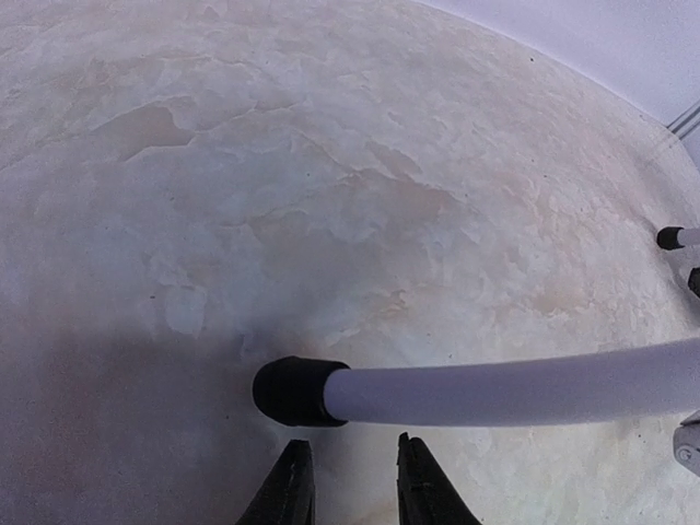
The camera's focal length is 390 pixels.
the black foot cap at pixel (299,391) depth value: 9.5 centimetres
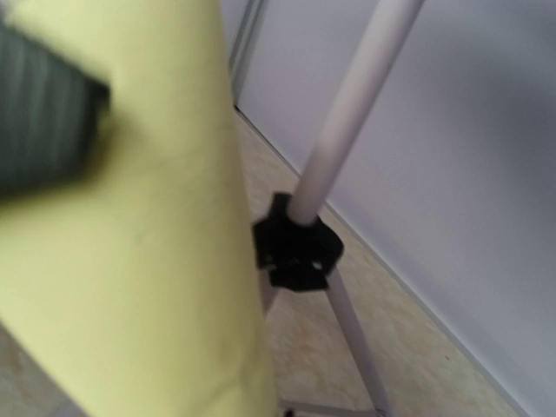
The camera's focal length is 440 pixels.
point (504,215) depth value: 54.5 centimetres
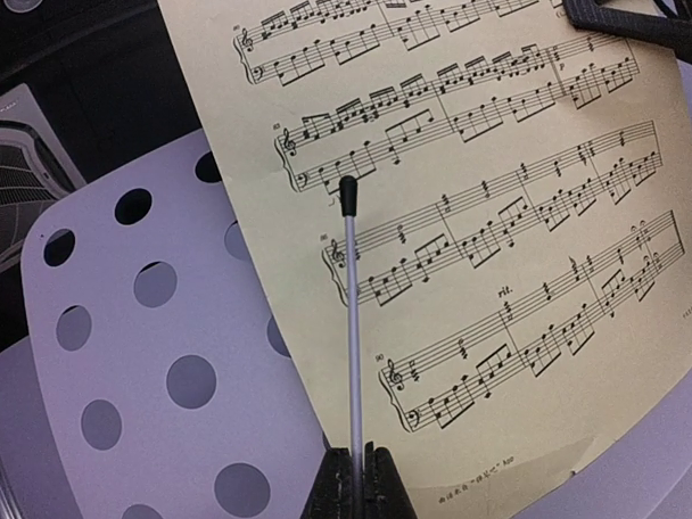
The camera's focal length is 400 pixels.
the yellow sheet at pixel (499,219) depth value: 13.5 centimetres
